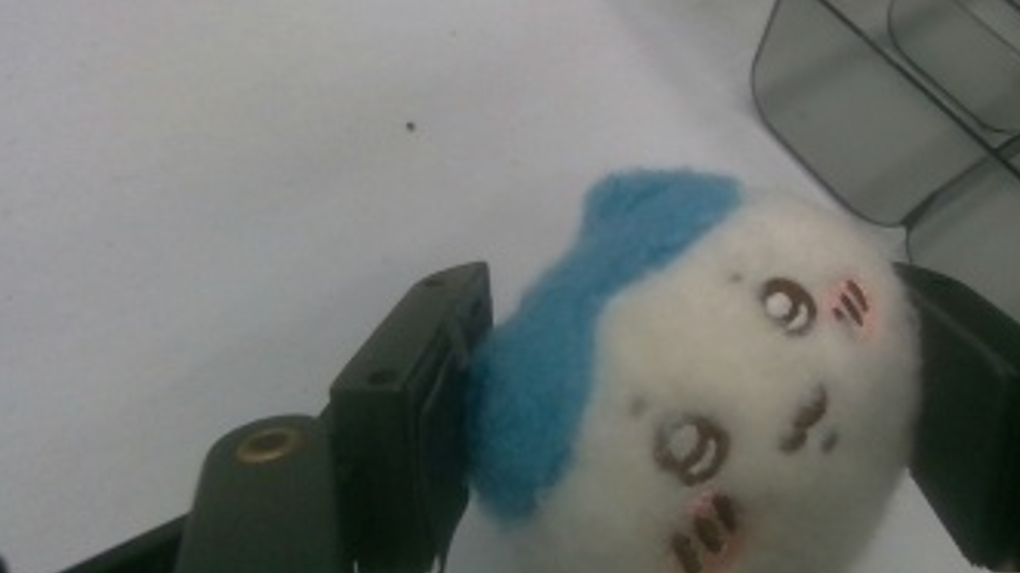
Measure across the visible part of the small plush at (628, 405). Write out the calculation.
Physical size ≈ 5.3 cm
Edge pixels: (469, 405), (916, 405)
Size in the image = 916 − 469 = 447 px
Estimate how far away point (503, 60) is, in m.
0.188
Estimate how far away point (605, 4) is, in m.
0.205
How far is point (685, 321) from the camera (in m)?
0.070
